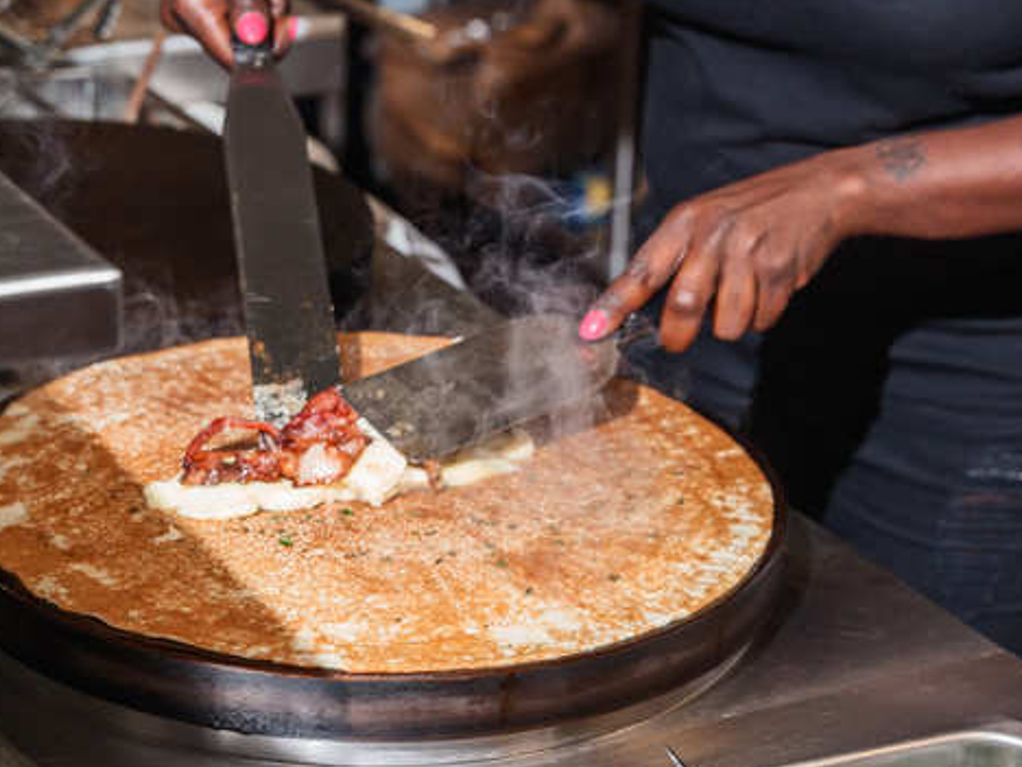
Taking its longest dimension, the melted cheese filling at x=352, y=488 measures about 0.18 m.
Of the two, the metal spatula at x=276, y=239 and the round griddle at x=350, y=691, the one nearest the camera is the round griddle.
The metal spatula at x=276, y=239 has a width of 0.04 m.
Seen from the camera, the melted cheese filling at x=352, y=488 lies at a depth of 1.35 m.
